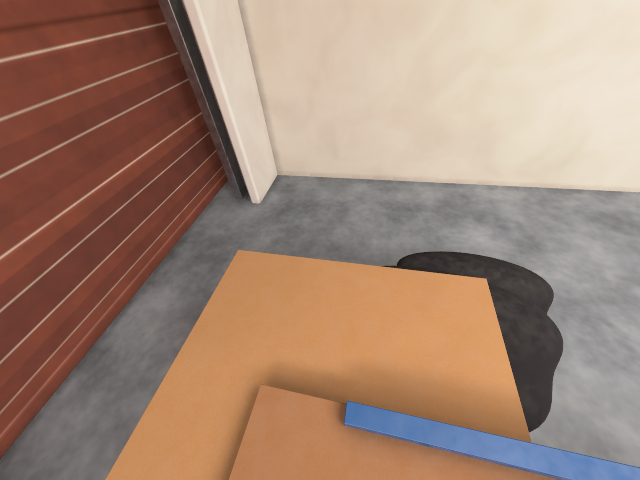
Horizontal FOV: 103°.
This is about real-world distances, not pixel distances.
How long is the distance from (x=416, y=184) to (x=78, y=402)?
2.42 m

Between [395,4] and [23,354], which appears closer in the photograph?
[23,354]

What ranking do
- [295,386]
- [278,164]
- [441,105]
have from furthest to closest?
[278,164], [441,105], [295,386]

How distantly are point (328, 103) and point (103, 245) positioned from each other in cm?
163.7

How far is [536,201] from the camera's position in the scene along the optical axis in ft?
5.97

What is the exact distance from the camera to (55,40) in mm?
1056

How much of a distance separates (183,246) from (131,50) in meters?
1.15

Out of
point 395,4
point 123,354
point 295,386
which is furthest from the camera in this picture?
point 395,4

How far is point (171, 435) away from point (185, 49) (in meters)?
1.75

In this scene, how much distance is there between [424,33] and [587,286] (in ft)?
5.37

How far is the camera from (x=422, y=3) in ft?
4.45

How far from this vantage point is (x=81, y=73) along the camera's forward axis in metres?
1.16

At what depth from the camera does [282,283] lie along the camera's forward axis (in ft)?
2.74

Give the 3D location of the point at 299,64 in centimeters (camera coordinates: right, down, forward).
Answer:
(-13.6, -116.4, 168.2)

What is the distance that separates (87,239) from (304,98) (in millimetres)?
1562

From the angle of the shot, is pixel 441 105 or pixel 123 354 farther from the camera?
pixel 441 105

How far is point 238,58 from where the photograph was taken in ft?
5.14

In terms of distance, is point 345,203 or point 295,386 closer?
point 295,386

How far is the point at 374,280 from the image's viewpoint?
81.5 centimetres

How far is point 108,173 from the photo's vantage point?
131.4 cm

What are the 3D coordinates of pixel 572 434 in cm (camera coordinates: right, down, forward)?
(92.8, 71.5, 93.1)

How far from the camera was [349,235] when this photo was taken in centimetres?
173.7

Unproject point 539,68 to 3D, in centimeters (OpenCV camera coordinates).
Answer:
(124.9, -97.6, 144.3)
